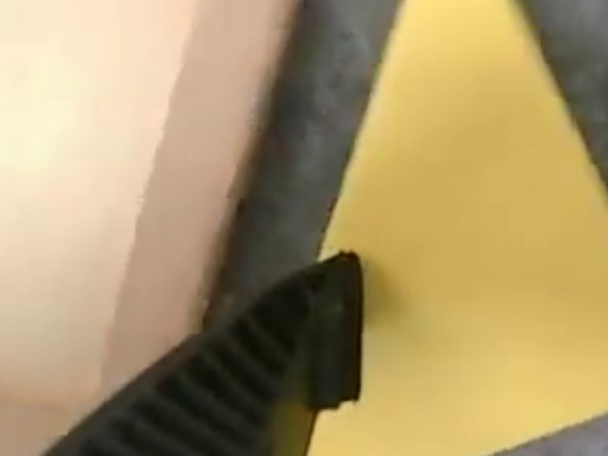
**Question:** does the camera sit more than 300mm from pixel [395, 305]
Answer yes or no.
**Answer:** no

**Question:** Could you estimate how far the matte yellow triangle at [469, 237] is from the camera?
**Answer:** The distance from the camera to the matte yellow triangle at [469, 237] is 124mm.

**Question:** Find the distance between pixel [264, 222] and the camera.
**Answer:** Along the camera's viewing axis, pixel [264, 222] is 130mm out.

